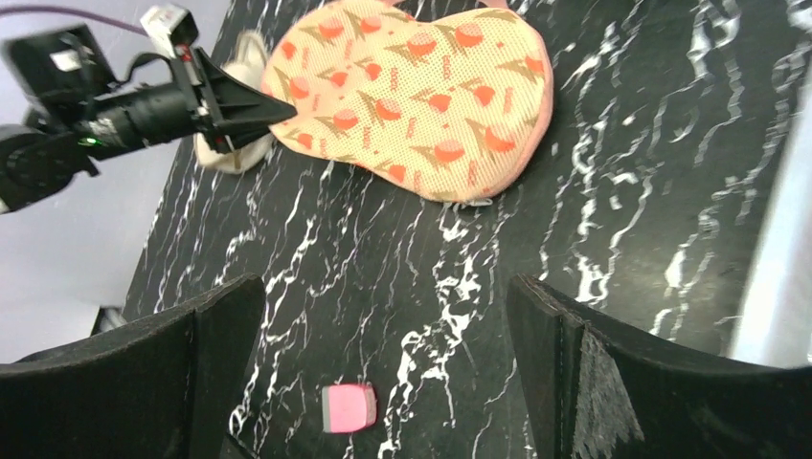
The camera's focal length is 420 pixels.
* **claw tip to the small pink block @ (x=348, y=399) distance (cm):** 28.5
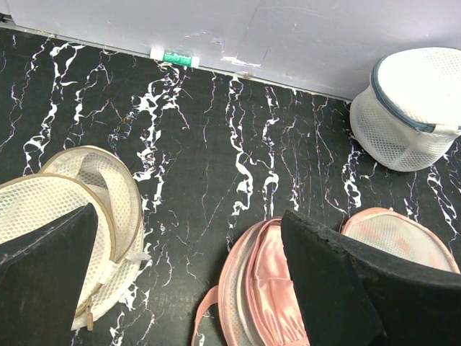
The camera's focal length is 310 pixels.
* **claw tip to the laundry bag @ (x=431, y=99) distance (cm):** 42.9
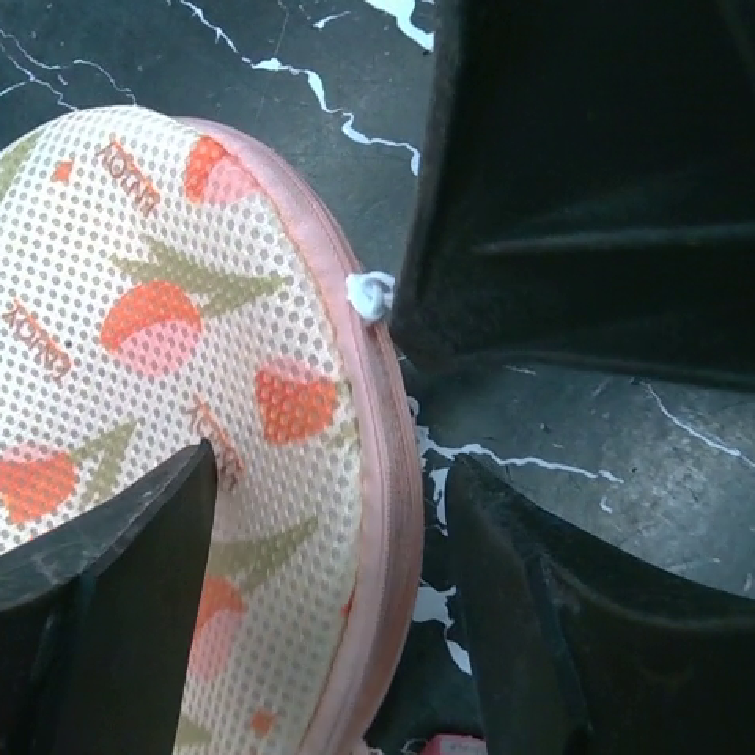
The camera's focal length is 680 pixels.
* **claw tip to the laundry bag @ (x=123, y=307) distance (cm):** 6.3
